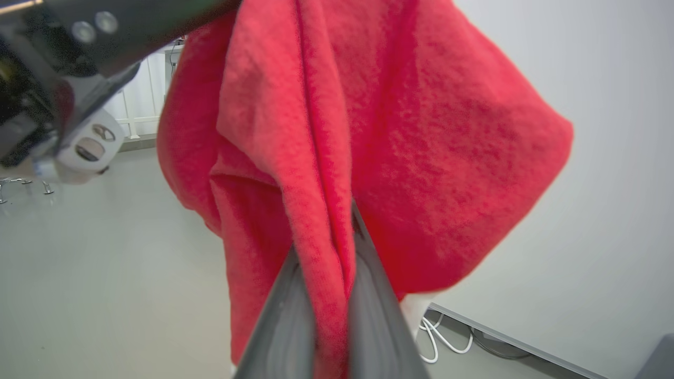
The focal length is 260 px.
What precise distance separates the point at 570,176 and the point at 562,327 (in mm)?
334

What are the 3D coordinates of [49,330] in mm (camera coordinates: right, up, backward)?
(-739, -367, -621)

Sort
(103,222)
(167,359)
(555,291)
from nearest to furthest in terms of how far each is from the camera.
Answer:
(555,291)
(167,359)
(103,222)

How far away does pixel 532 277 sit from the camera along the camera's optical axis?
54.0 centimetres

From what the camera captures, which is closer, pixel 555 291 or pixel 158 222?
pixel 555 291

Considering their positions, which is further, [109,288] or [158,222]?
[158,222]

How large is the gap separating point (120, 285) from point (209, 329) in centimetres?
37.0

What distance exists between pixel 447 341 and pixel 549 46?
2.314 feet

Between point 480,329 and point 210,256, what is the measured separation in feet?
2.937

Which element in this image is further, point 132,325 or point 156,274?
point 156,274

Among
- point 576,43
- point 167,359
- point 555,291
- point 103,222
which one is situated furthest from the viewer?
point 103,222

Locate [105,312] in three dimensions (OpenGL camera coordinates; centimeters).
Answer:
(-63.4, -34.4, -68.9)

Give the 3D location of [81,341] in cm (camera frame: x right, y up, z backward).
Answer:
(-62.6, -37.9, -60.4)

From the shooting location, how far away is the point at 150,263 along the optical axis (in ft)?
2.930

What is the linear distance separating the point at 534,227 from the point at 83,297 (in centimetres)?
119.8

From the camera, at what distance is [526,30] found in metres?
0.438

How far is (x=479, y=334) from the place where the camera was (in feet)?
2.265

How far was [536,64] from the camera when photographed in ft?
1.455

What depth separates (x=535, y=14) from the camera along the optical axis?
42.5 centimetres

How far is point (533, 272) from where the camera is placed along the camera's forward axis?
0.536 metres

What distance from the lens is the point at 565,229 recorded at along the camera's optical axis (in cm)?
48.4

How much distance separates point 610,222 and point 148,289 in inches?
45.49

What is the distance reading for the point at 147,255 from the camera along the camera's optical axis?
0.936m
